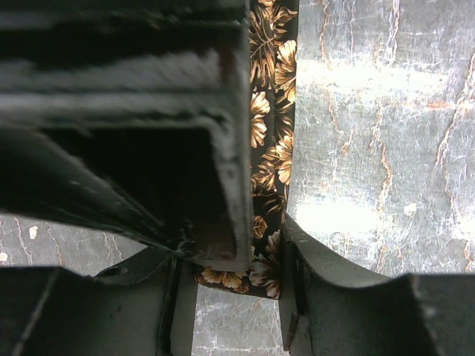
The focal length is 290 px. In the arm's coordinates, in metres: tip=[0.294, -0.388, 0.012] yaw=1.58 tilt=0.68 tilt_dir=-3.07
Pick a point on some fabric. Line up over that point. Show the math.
Fabric: at (272, 18)
Going straight down, the gripper lands at: (239, 212)
Offset right in the picture ≈ 0.016 m
Offset up in the picture ≈ 0.091 m
Picture right, in the arm's axes = (cos(yaw), sin(yaw)) = (cos(1.58), sin(1.58)) = (-0.009, 1.000)
Picture up, in the arm's axes = (-sin(yaw), cos(yaw)) = (-1.000, -0.009)
Move = offset right × picture right + offset up × picture up = 0.016 × (-0.009, 1.000) + 0.091 × (-1.000, -0.009) = (-0.091, 0.015) m
New position = tip + move = (0.294, -0.388) + (-0.091, 0.015) = (0.203, -0.373) m
Length of the move = √((-0.091)² + 0.015²) = 0.092 m
Lined up before the move (within 0.02 m)? 0.092 ≥ 0.02, so no
